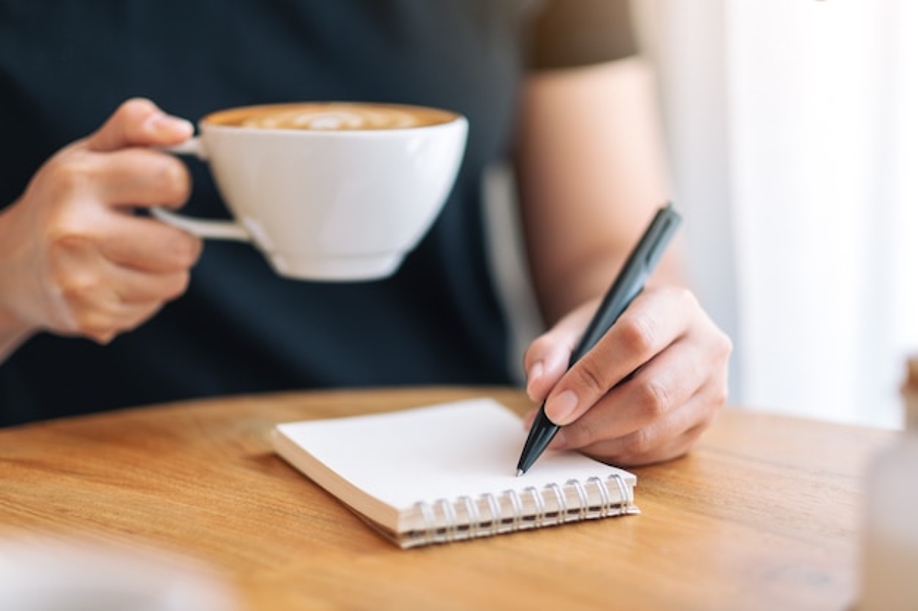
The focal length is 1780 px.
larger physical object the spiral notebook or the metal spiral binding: spiral notebook
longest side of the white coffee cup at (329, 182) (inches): 5
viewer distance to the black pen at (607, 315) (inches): 27
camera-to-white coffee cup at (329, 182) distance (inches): 27
